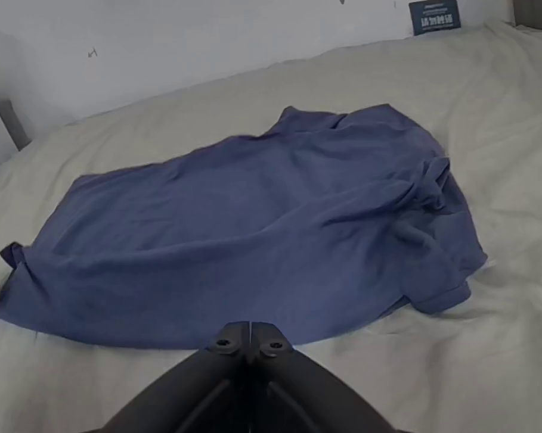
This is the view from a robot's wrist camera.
Is point [222, 9] nearer than 410 mm to the camera or not?
1. Yes 2. No
2

what is distance of point [425, 109] to the camera
1. 487 mm 2. 229 mm
1

So how far away from us is point [40, 361] in this picture?
1. 207 mm 2. 417 mm 3. 293 mm
3

which one is more distant point [199, 60] or point [296, 3]
1. point [296, 3] 2. point [199, 60]
2

the depth at point [445, 9]?
1. 895 mm 2. 449 mm 3. 1781 mm
1

